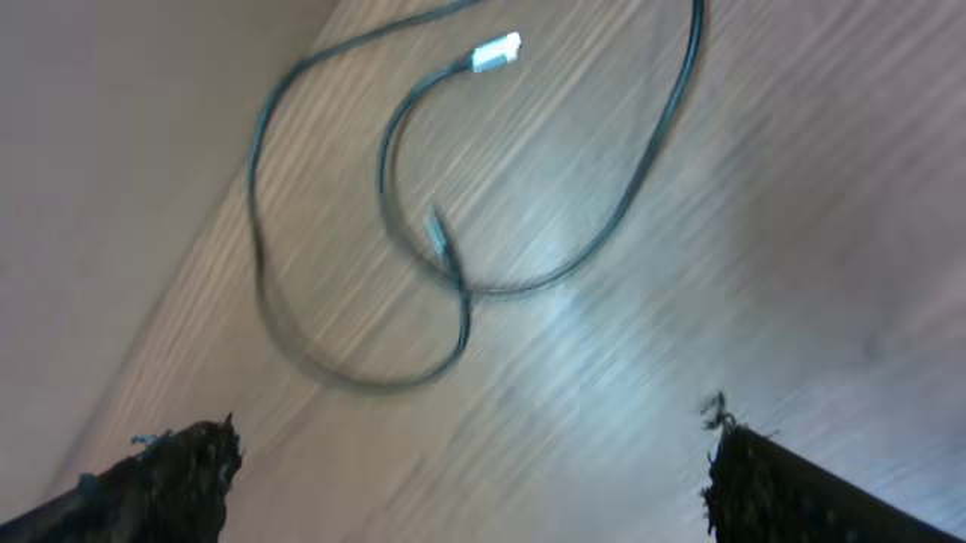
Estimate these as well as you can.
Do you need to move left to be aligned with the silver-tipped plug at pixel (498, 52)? no
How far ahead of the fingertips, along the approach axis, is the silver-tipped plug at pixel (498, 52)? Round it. Around 25 centimeters forward.
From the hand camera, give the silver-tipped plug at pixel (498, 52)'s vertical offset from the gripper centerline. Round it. The silver-tipped plug at pixel (498, 52) is 7 centimeters up.
